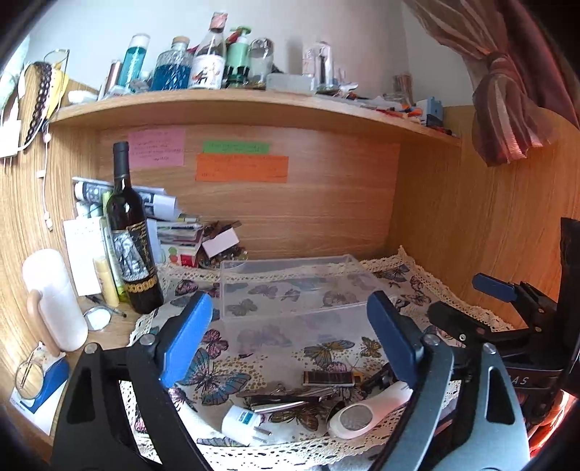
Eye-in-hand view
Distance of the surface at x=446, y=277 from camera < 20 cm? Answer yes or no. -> no
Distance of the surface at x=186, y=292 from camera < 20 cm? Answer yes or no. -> no
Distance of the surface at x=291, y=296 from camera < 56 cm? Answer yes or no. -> yes
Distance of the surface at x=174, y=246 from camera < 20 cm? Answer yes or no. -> no
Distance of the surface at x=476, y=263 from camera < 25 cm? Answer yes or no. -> no
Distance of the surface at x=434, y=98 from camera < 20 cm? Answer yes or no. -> no
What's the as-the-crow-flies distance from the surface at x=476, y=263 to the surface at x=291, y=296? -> 38.3 cm
